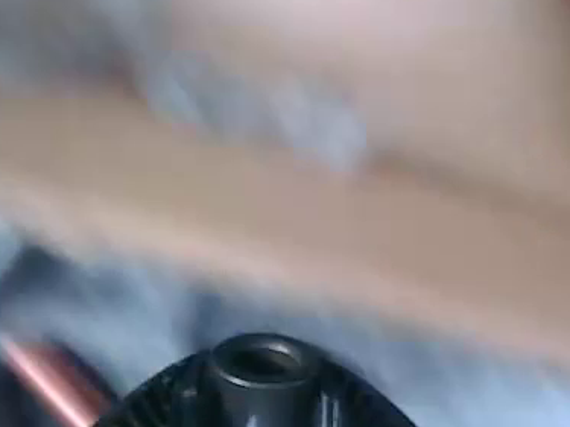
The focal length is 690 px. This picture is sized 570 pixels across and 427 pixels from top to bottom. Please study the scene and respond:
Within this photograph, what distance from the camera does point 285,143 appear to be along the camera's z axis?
111mm

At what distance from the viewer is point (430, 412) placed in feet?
0.426

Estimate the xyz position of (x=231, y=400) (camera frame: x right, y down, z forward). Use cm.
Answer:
(-0.9, 3.0, 10.9)

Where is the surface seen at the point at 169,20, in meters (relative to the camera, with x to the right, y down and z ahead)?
(-0.017, -0.028, 0.105)

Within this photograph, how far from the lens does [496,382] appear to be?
12.6cm

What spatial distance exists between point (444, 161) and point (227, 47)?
39 mm

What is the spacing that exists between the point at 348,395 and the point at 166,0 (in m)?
0.068

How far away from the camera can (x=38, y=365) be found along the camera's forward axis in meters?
0.126

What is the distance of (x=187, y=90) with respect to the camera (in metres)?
0.109

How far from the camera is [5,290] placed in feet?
0.398

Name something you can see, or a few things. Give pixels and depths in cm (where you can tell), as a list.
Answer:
- cardboard box (415, 230)
- copper bolt (58, 380): 12.6 cm

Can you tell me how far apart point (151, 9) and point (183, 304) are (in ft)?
0.163

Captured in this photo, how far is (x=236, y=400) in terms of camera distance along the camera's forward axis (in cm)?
10.8

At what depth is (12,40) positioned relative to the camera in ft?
0.346

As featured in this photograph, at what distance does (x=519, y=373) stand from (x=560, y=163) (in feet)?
0.131
